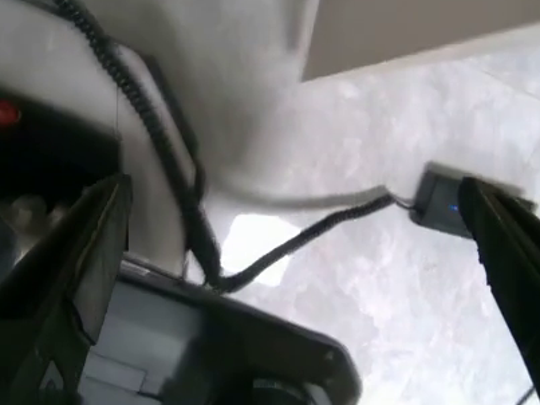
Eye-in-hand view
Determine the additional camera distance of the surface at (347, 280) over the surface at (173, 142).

~323 millimetres

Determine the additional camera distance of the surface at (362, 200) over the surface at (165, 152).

~290 millimetres

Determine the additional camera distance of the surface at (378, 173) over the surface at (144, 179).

~271 millimetres

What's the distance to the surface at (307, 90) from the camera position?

~737 millimetres

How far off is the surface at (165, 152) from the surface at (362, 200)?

~409 millimetres

